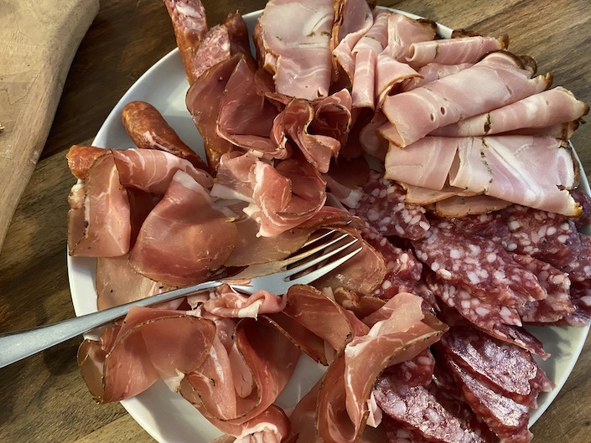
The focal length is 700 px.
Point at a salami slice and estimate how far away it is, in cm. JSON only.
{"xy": [476, 266], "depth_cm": 35.9}
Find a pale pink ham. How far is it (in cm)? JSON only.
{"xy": [465, 96], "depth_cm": 36.9}
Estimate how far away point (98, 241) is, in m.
0.358
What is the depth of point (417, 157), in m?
0.365
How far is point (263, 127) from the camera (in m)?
0.391
